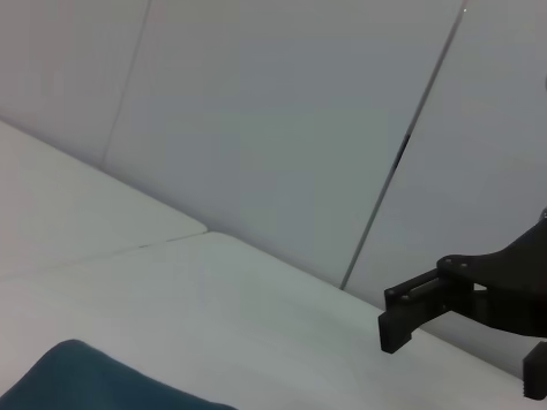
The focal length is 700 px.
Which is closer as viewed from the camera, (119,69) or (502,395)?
(502,395)

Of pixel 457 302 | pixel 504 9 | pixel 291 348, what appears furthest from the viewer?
pixel 504 9

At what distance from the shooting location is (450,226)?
0.809m

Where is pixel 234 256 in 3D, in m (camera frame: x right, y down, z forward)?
(-0.045, 0.060, 0.811)

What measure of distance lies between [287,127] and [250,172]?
0.240 ft

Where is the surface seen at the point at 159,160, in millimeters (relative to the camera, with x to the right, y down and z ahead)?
(-150, -59, 921)

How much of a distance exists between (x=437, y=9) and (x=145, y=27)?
363 millimetres

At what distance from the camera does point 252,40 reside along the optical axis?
2.841 ft

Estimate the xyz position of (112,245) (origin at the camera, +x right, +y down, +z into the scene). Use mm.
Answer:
(-161, 41, 696)

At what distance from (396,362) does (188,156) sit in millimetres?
386

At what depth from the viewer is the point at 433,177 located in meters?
0.810

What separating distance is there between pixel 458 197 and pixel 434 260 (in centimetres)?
7.7

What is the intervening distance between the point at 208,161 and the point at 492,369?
0.414 m

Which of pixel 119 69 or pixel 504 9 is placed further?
pixel 119 69

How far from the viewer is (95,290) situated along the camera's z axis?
58.0cm

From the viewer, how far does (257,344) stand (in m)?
0.600

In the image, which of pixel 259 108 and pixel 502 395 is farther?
pixel 259 108

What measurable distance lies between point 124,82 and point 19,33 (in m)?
0.181

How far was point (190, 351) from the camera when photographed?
0.540 metres

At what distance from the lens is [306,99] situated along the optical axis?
85.0 centimetres

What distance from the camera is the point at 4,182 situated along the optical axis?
29.66 inches

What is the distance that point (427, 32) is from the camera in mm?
798

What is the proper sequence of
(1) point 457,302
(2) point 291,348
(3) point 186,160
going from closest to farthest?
(1) point 457,302, (2) point 291,348, (3) point 186,160
